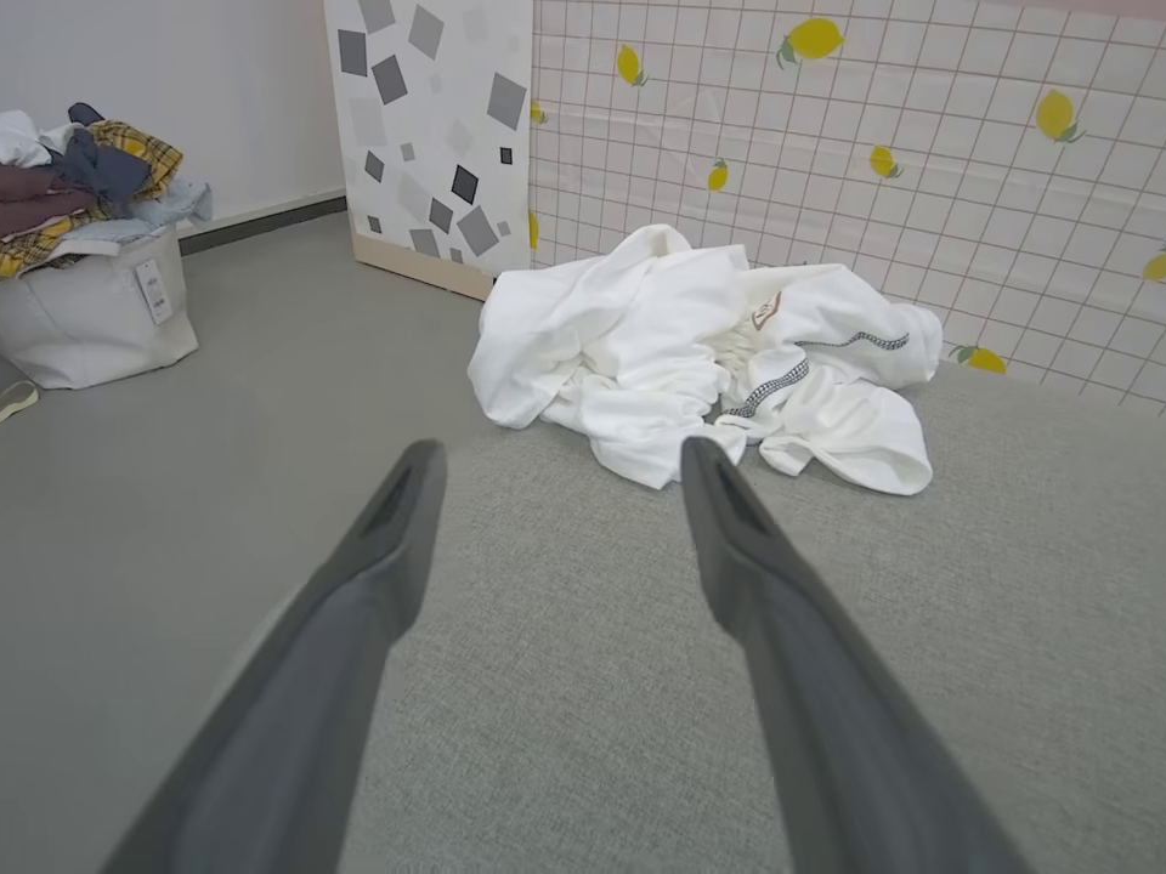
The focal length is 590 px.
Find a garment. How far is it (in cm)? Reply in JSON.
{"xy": [592, 359], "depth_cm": 37.3}
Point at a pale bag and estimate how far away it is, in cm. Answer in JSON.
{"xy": [68, 319], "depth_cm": 98.1}
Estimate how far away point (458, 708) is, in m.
0.23
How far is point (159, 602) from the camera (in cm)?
71.1
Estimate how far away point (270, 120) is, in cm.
160.1
